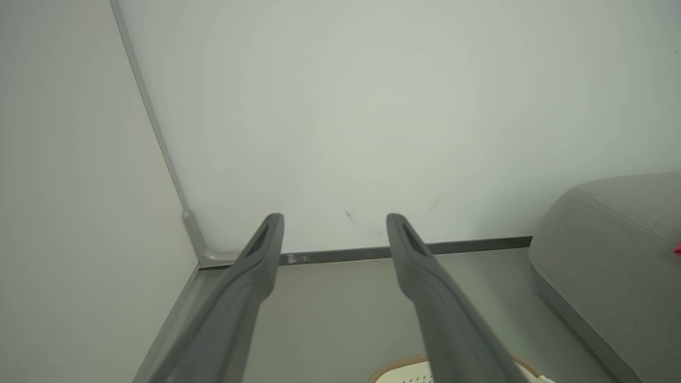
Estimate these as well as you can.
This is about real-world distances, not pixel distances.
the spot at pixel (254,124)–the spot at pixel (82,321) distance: 57.7 centimeters
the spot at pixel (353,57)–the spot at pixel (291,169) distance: 35.7 centimeters
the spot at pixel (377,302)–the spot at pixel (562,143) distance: 74.3 centimeters
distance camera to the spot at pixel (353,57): 65.4 centimeters
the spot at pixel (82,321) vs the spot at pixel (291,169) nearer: The spot at pixel (82,321)
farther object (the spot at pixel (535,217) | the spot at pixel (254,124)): The spot at pixel (535,217)
